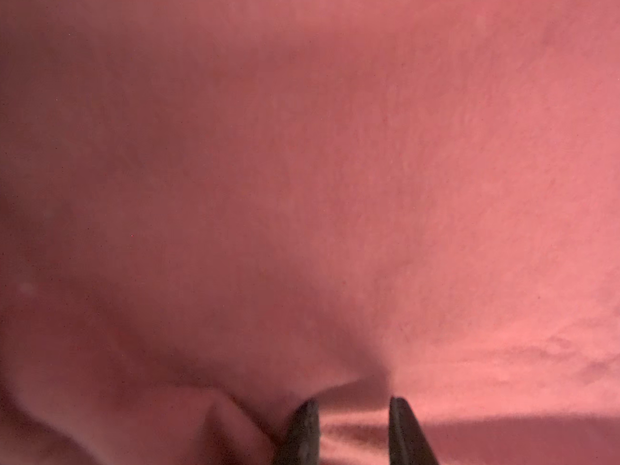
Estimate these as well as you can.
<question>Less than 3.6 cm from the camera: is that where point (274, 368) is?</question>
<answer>Nope.</answer>
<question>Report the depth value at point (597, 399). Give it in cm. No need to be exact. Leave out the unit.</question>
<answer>10</answer>
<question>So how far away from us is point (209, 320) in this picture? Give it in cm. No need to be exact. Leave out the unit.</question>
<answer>8</answer>
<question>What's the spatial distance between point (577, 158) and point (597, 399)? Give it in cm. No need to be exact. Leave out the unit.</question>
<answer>9</answer>
